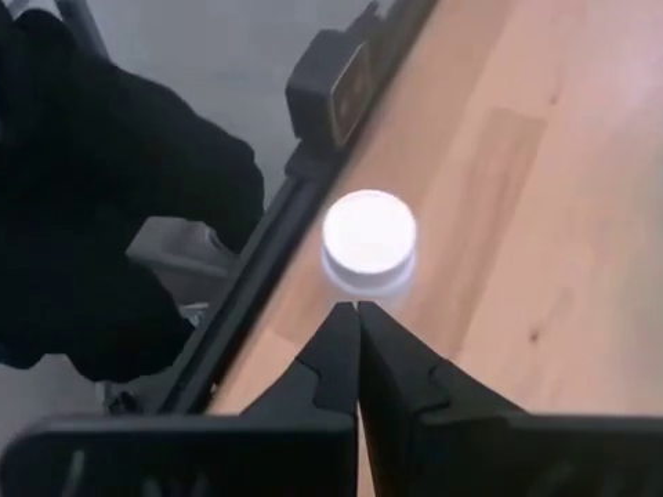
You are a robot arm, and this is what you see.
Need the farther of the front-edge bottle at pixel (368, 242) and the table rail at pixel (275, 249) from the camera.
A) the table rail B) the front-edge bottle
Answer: A) the table rail
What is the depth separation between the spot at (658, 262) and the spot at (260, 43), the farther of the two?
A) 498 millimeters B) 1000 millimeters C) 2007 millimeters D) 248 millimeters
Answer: B) 1000 millimeters
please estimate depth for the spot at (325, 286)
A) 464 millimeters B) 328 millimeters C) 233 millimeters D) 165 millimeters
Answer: C) 233 millimeters
